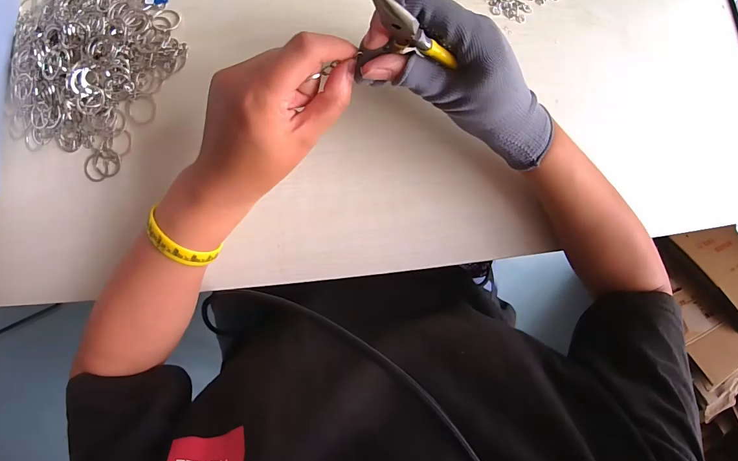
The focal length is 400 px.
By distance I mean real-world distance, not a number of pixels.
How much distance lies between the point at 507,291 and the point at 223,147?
3.819ft

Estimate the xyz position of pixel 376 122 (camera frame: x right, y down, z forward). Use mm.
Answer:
(7, -83, 301)

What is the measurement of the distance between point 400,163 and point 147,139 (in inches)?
8.17

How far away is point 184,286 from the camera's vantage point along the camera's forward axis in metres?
0.28

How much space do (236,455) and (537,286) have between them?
4.050ft

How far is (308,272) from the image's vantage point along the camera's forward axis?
32.7 centimetres

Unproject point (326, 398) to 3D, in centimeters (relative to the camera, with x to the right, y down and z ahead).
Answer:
(-2.4, 10.7, 23.9)

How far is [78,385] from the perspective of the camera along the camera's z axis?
241 mm

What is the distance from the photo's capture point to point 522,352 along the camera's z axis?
0.854 ft

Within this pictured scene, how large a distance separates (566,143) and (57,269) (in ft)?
1.50

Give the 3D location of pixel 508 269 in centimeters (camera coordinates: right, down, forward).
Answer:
(46.2, 12.0, 125.4)

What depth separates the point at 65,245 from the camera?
0.29 meters

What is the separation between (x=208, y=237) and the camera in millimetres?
248

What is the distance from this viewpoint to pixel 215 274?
0.31 metres

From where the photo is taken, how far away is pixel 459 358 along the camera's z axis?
259mm

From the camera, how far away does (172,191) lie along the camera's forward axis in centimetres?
24.8

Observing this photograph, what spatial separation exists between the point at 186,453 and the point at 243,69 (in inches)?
9.41
